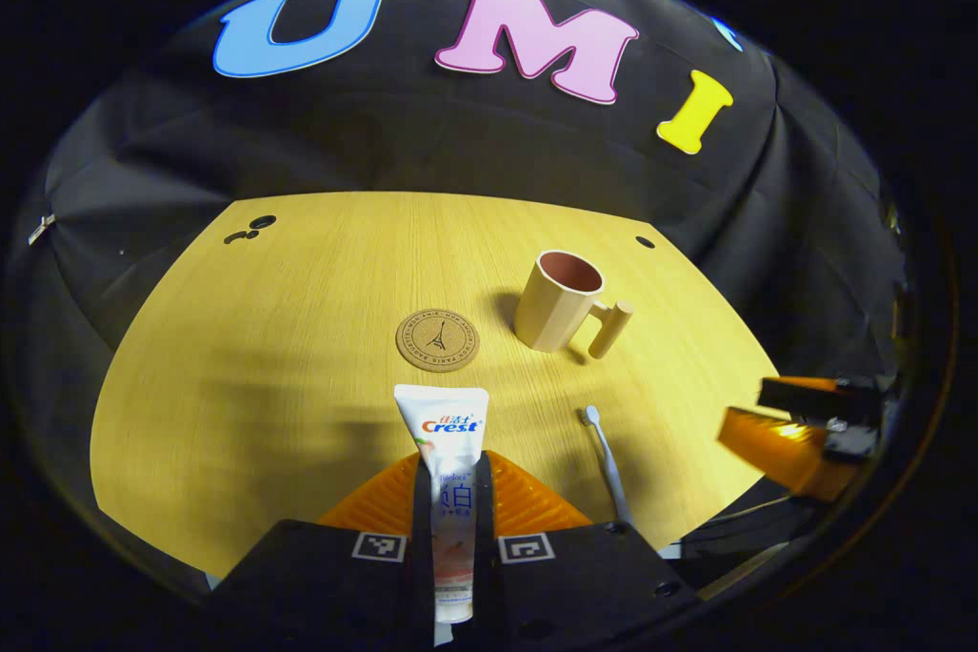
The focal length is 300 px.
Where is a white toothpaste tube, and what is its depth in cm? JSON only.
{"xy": [443, 412], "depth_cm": 11.6}
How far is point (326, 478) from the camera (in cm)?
21.3
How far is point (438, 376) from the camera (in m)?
0.31
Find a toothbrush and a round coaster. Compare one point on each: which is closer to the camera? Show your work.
Toothbrush: pixel (591, 418), depth ~ 27.9 cm
Round coaster: pixel (434, 337), depth ~ 33.9 cm
Comparison: 27.9 < 33.9
Closer: toothbrush
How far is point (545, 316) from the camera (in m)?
0.31
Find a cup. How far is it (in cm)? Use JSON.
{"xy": [540, 328], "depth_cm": 32.5}
